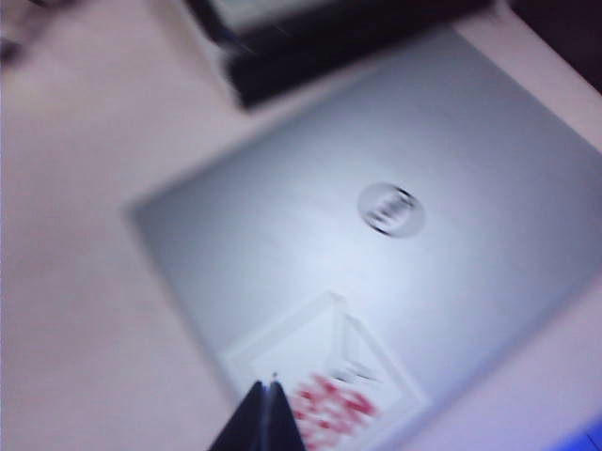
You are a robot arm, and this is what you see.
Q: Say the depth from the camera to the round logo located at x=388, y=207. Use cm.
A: ~30.6 centimetres.
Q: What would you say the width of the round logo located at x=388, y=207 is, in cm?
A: ~4.9 centimetres.
